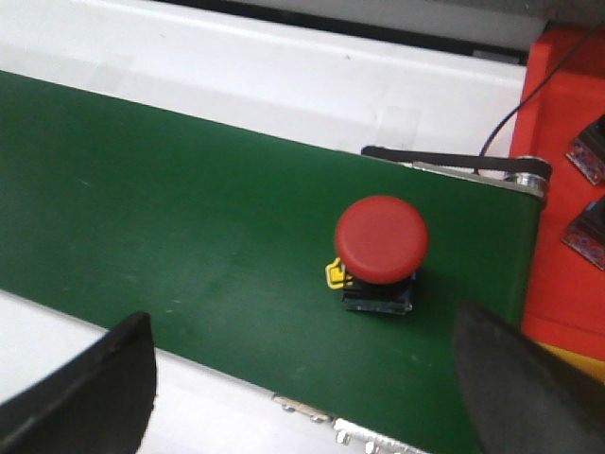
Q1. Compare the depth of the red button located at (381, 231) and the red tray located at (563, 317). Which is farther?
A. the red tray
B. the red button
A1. A

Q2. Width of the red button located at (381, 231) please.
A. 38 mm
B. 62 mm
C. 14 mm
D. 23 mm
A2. A

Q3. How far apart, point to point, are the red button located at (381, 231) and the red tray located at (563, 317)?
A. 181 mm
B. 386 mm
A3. A

